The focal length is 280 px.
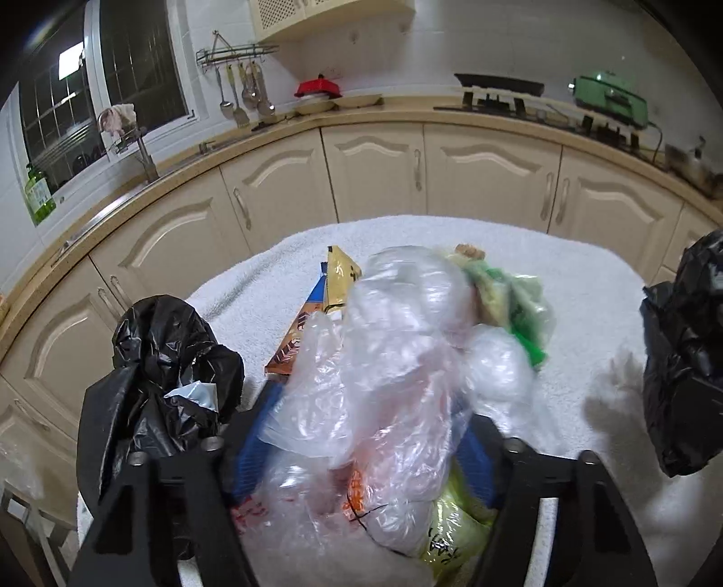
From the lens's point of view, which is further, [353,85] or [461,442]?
[353,85]

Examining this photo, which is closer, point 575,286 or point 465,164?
point 575,286

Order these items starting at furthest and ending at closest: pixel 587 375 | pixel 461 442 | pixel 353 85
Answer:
pixel 353 85 → pixel 587 375 → pixel 461 442

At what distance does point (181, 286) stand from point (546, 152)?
1.097 metres

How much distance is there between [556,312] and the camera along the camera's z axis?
0.760ft

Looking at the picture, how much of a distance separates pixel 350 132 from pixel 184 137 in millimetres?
827

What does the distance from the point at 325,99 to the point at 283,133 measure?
699 millimetres

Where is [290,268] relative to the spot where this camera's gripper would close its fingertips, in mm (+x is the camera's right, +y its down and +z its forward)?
(-83, -82, 206)

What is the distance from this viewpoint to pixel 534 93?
1.881ft

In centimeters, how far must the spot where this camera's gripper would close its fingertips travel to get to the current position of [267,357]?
14.4

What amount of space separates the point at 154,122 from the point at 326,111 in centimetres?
88.2

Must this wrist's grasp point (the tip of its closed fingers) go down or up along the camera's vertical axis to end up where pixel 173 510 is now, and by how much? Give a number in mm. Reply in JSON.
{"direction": "down", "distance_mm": 26}

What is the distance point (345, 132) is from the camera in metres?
0.901

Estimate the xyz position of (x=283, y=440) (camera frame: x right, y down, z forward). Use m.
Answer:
(-0.026, 0.045, 0.089)

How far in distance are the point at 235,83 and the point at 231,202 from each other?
2.965 feet

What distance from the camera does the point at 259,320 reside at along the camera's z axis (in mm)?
283

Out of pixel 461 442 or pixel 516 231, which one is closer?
pixel 461 442

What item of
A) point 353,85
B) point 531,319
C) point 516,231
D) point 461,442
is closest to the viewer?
point 461,442

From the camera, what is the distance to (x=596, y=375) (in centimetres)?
17.7

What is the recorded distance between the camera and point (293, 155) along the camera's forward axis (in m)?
0.911

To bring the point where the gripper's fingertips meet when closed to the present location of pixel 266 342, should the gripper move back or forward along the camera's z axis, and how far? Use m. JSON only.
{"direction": "forward", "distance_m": 0.131}

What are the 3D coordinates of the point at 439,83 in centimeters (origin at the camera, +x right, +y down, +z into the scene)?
(37.2, -105.9, 102.4)

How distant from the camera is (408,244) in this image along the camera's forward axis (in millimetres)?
345

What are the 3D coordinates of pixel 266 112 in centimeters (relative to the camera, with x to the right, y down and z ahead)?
(-50.4, -105.2, 123.5)

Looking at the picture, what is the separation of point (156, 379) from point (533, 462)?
0.691 ft

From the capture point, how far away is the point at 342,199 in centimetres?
113.5

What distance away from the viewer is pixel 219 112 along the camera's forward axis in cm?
108.0
